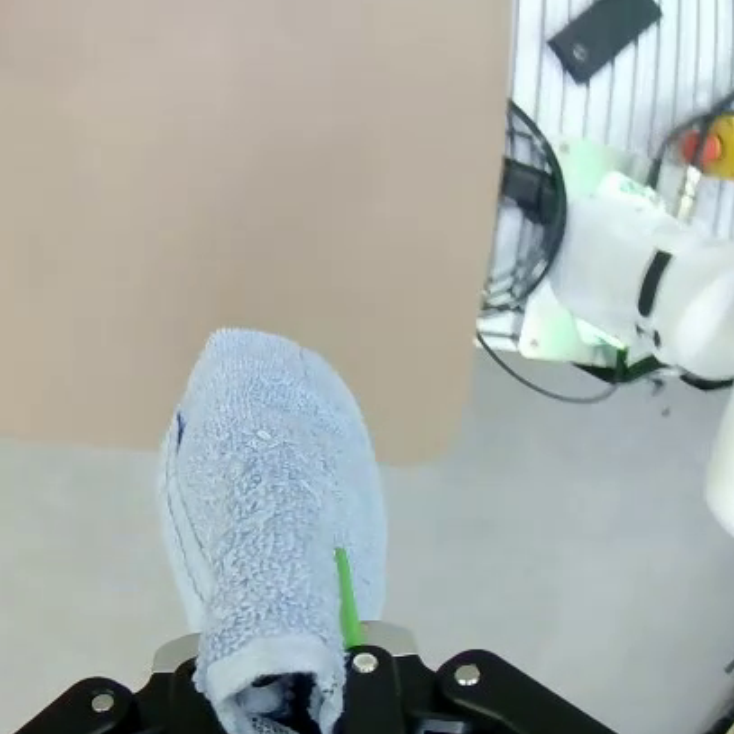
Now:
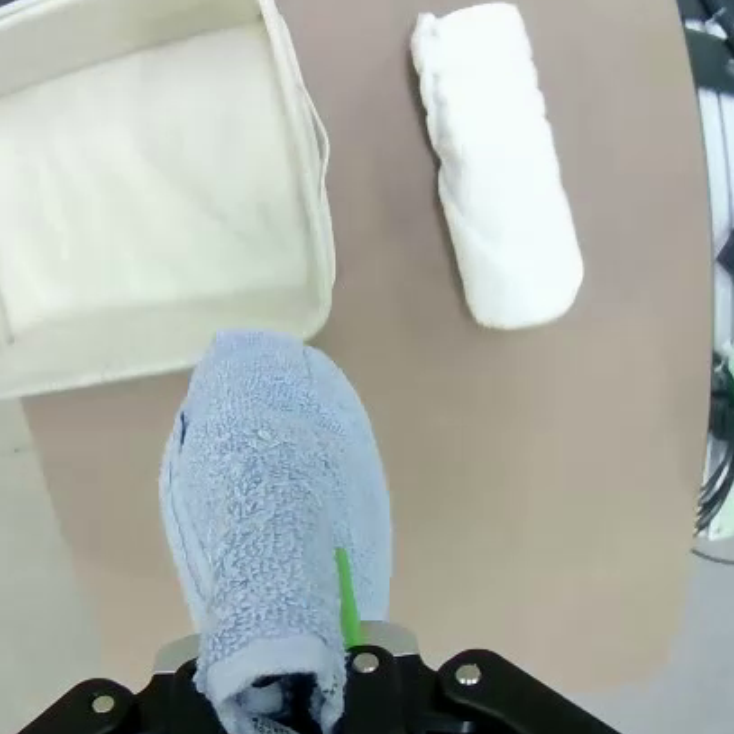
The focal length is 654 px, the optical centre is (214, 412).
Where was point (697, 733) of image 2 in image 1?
hidden
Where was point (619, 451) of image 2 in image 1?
[392, 130]
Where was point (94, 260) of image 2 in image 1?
out of view
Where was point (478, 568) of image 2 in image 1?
[213, 237]
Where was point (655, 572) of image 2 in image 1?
[435, 306]
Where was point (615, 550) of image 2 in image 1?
[384, 258]
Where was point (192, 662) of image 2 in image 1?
on the gripper
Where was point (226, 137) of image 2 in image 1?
out of view
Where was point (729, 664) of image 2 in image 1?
[541, 619]
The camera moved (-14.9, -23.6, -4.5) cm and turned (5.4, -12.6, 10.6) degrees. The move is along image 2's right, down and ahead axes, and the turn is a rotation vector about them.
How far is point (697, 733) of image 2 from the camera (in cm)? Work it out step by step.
In image 1: hidden, so can't triangulate
Estimated depth ≈ 158.8 cm
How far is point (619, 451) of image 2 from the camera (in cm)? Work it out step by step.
In image 1: (392, 130)
Lens distortion: too large to triangulate
Estimated depth ≈ 48.0 cm
